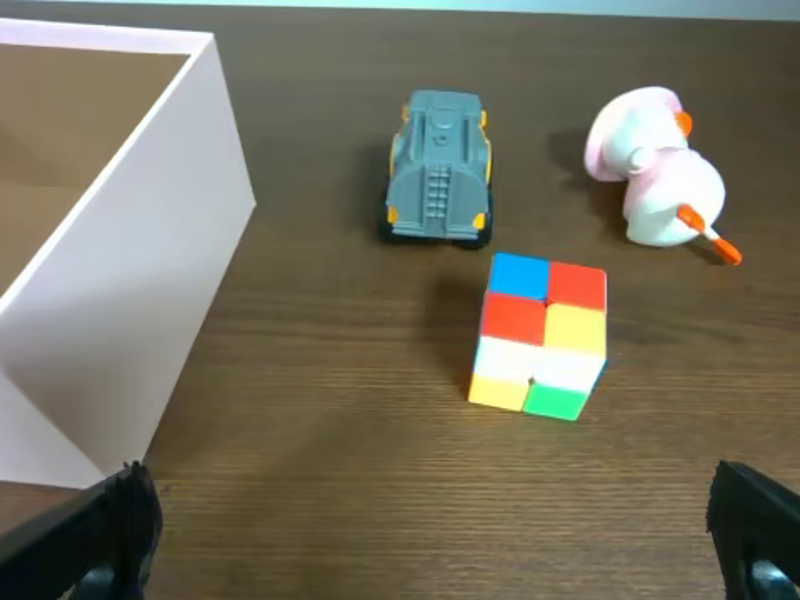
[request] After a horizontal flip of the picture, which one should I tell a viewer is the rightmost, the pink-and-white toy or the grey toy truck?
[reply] The grey toy truck.
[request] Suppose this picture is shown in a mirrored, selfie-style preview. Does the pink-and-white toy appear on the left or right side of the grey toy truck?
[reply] Left.
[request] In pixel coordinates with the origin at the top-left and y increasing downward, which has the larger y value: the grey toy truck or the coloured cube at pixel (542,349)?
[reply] The coloured cube.
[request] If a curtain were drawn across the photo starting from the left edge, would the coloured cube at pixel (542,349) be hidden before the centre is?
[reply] No.
